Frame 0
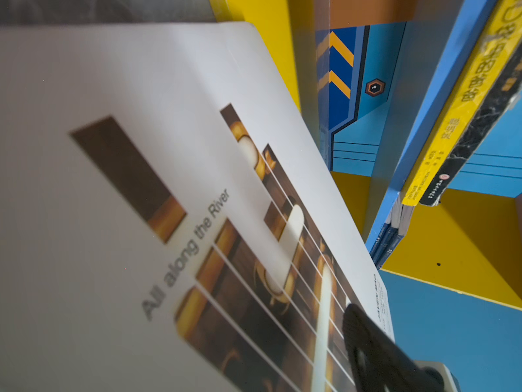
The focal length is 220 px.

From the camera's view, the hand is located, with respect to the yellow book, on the left.
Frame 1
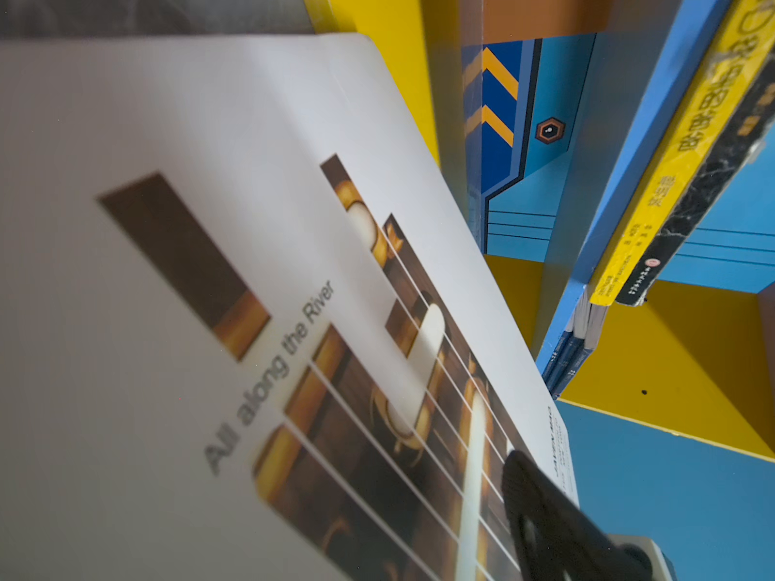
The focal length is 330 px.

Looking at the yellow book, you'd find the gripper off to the left in this shot.
